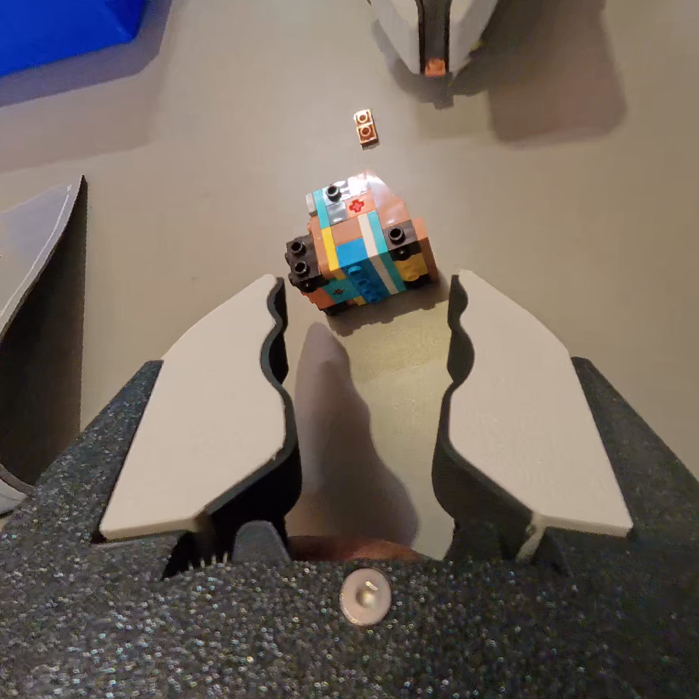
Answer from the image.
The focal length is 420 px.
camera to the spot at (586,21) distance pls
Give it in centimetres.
16.3
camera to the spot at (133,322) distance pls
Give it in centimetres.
19.6
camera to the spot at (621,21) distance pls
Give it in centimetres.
15.8
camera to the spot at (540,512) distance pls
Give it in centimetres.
6.4
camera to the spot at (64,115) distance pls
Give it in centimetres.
25.7
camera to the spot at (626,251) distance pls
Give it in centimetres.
13.8
